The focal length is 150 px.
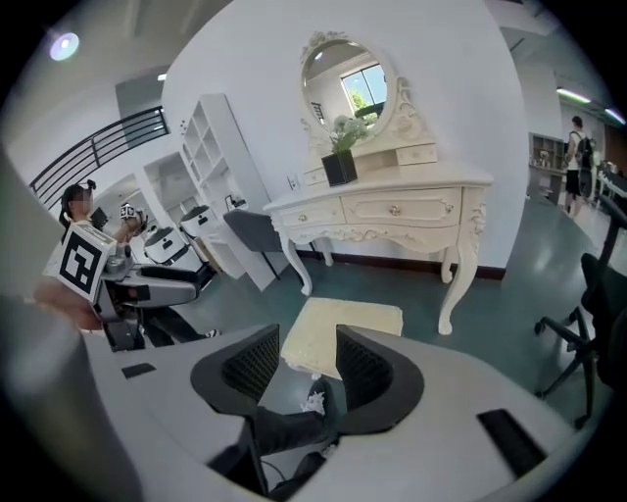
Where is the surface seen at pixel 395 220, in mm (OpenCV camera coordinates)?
(276, -103, 452)

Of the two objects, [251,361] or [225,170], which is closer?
[251,361]

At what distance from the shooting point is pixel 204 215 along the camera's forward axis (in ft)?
6.629

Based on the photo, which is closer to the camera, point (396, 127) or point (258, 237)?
point (396, 127)

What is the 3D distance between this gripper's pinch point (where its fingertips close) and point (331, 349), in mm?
374

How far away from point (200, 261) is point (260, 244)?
1732 millimetres

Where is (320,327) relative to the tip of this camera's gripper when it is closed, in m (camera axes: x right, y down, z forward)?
(0.036, 0.200, 0.354)

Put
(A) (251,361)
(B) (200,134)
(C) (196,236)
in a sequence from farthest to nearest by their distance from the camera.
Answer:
1. (C) (196,236)
2. (B) (200,134)
3. (A) (251,361)

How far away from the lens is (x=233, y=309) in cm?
136.6

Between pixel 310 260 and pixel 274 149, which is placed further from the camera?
pixel 310 260

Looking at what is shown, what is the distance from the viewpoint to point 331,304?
0.527m

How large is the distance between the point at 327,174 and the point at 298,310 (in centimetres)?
94.6

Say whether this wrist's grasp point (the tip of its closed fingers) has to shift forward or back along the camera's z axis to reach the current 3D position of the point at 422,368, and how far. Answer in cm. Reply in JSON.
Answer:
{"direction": "back", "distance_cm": 5.9}

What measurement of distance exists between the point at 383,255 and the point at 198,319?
2069 millimetres

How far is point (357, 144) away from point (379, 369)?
897 millimetres

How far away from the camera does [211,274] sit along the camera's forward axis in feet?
7.143

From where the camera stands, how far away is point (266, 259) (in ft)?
4.478

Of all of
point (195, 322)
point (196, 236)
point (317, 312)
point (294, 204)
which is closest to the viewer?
point (317, 312)

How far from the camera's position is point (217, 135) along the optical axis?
36.82 inches

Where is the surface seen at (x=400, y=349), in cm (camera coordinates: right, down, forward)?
(4.8, 5.3, 6.5)

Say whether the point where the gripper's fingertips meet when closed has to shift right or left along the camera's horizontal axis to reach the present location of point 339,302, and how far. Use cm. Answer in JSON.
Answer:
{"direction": "right", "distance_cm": 10.7}

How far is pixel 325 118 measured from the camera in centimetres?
69.3

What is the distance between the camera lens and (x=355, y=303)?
0.494 meters

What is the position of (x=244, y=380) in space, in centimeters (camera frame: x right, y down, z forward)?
(-3.8, 7.4, 6.5)

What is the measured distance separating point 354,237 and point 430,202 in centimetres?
31.9

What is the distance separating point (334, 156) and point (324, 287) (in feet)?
3.126

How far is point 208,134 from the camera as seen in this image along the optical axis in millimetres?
982
